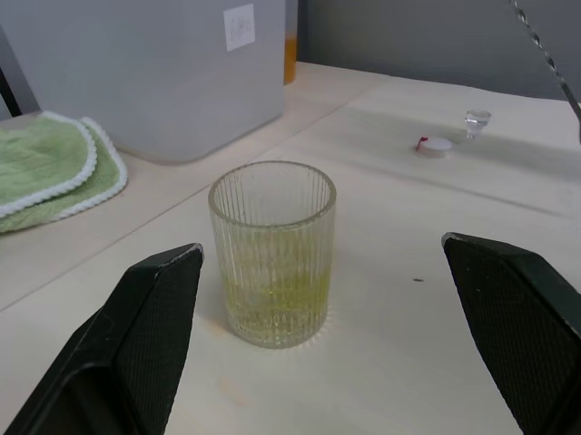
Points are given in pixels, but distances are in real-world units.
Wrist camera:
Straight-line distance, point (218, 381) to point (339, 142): 33.9 cm.
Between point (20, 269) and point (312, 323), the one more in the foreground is point (312, 323).
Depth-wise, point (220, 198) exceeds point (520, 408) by 13.3 cm.
